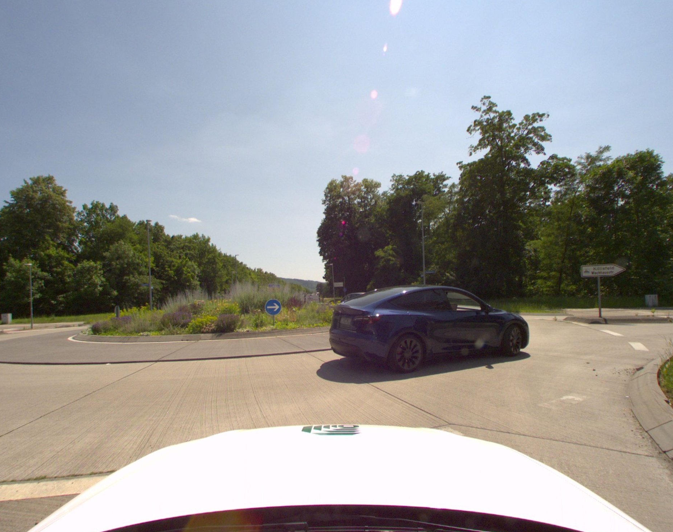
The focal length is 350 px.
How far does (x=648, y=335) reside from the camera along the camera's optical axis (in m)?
10.8

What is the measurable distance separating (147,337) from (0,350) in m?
4.62

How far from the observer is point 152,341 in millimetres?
10677

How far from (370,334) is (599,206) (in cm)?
3261

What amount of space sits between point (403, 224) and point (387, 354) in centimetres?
5532

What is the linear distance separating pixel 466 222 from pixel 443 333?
1245 inches

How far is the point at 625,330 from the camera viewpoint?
1201 centimetres

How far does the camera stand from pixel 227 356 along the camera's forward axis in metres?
8.01

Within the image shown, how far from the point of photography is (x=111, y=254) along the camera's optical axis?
45.2 m

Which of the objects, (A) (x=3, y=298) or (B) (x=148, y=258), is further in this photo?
(B) (x=148, y=258)

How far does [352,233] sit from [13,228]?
4654 cm

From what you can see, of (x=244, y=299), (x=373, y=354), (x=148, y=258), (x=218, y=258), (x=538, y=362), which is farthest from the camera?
(x=218, y=258)

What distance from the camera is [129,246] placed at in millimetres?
47634

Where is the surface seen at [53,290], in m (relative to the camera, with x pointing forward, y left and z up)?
(40.54, 33.83, -2.99)

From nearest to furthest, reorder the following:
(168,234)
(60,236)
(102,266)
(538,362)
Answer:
1. (538,362)
2. (60,236)
3. (102,266)
4. (168,234)

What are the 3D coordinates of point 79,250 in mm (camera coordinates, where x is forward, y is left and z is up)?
(45721, 34178, 2031)

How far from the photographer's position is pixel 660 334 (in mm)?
10898

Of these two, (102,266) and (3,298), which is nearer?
(3,298)

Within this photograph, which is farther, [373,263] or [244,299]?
[373,263]

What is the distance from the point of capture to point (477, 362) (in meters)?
7.09

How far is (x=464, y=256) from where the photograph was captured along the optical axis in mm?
39164

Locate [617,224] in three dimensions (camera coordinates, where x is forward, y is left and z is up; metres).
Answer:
(28.85, -22.25, 3.16)

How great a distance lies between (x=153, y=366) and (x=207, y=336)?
3820mm
